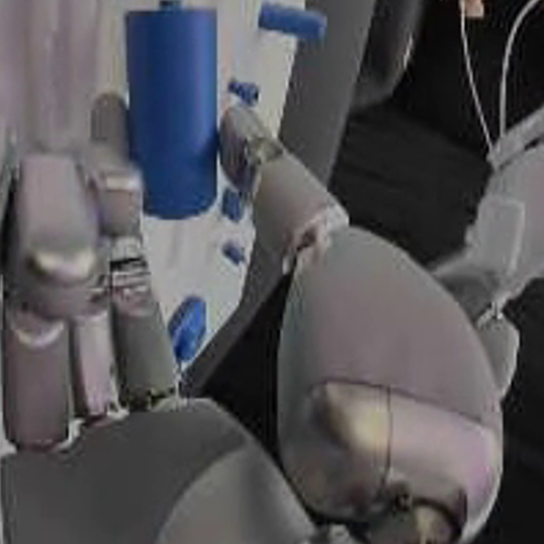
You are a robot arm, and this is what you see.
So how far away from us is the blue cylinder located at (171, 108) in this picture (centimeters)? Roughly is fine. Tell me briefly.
In camera coordinates, the blue cylinder located at (171, 108) has a depth of 11 cm.
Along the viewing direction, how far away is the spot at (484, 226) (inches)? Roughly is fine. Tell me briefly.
The camera sees the spot at (484, 226) at a depth of 11 in.
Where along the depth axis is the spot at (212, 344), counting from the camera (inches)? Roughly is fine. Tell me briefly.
The camera sees the spot at (212, 344) at a depth of 18 in.
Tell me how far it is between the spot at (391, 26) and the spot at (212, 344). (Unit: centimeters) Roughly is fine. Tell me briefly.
The estimated distance from the spot at (212, 344) to the spot at (391, 26) is 129 cm.
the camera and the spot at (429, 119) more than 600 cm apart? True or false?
false
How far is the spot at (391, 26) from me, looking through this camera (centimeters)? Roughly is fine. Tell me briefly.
Relative to the camera, the spot at (391, 26) sits at a depth of 129 cm.
